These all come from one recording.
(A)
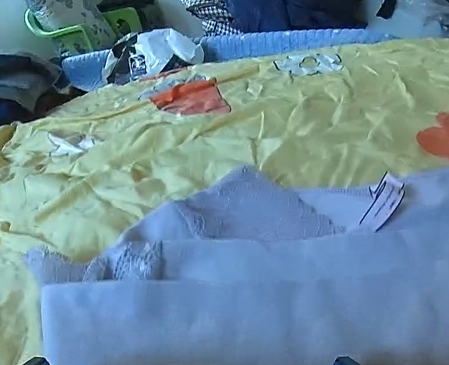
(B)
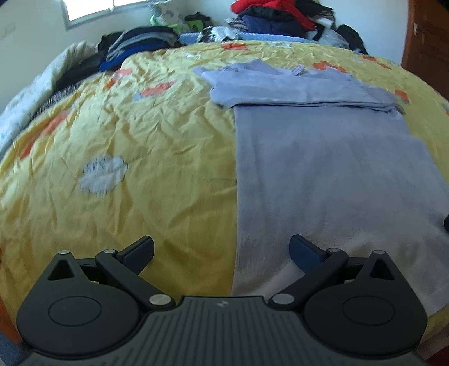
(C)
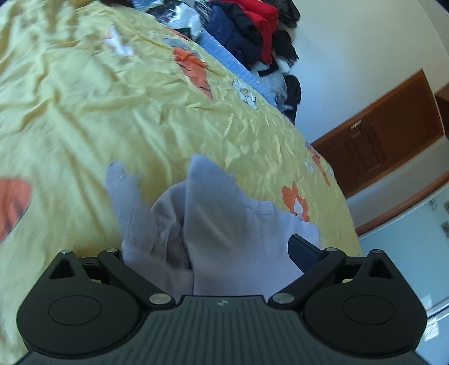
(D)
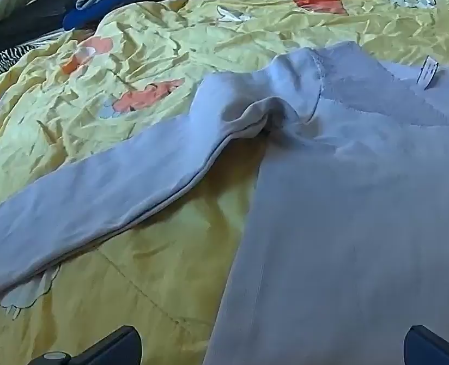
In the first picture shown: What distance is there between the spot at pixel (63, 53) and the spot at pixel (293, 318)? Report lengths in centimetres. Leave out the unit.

198.8

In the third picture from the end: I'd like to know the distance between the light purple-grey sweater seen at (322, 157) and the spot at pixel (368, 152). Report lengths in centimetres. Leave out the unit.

6.9

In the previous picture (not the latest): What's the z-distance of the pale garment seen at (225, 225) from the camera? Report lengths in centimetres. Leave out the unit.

18.3

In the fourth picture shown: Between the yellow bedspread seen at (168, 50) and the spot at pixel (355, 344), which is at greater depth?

yellow bedspread seen at (168, 50)

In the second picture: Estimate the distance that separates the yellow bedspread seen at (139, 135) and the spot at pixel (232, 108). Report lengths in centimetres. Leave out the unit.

13.0

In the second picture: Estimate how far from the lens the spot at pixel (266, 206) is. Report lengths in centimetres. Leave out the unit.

16.5

